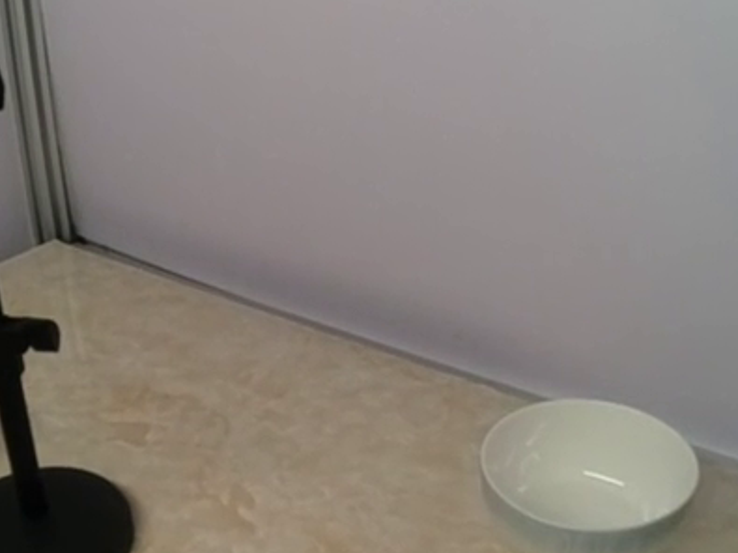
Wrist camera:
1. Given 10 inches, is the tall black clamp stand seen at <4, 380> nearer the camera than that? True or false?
False.
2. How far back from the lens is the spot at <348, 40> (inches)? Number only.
27.6
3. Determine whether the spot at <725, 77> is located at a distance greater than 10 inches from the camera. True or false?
True.
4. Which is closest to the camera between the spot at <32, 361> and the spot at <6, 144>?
spot at <32, 361>
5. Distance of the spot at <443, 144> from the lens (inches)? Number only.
27.1
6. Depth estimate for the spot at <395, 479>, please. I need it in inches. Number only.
23.6
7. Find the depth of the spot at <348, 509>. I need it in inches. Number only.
22.6
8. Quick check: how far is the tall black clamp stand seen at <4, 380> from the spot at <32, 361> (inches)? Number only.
10.4
